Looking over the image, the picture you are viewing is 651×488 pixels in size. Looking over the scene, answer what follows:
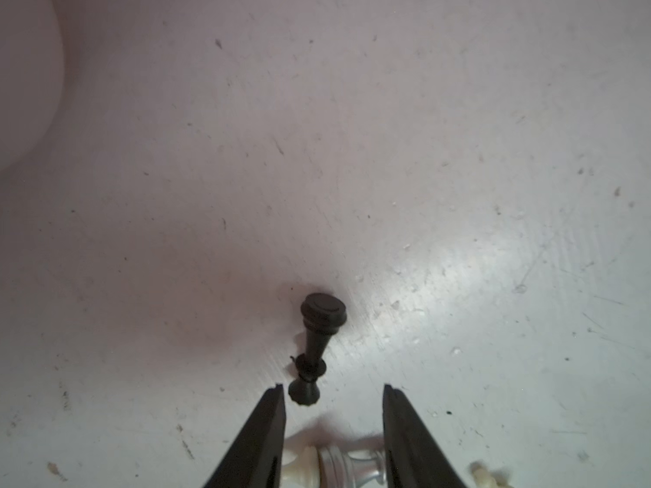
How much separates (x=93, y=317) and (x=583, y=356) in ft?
0.709

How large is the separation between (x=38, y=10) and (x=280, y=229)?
0.327 ft

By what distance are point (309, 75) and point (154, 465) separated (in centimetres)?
16.7

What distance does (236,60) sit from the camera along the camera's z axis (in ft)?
0.330

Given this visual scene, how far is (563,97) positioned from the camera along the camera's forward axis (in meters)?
0.110

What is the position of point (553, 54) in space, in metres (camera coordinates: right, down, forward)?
(0.086, -0.067, 0.107)

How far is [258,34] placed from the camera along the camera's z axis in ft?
0.326

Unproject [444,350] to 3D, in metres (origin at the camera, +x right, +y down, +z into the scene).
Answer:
(0.053, 0.045, 0.130)

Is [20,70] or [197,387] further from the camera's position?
[197,387]

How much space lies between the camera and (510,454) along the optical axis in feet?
0.477

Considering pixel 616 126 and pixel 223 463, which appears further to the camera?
pixel 616 126

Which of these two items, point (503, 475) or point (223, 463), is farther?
point (503, 475)

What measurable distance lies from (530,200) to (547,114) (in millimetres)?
31

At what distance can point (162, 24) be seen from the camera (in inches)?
3.82

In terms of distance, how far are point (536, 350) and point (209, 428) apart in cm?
15.2

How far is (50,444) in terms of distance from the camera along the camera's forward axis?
0.126m

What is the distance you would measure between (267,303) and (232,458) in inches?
2.30

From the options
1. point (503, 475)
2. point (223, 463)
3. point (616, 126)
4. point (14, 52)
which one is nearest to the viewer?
point (223, 463)

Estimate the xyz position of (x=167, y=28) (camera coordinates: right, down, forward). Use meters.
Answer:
(-0.053, -0.067, 0.097)

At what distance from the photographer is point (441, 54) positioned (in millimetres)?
104

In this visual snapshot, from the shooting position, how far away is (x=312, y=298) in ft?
0.383

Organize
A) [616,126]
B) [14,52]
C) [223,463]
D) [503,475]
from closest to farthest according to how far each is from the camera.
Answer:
[223,463] → [14,52] → [616,126] → [503,475]

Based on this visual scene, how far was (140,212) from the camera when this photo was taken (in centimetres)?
10.9
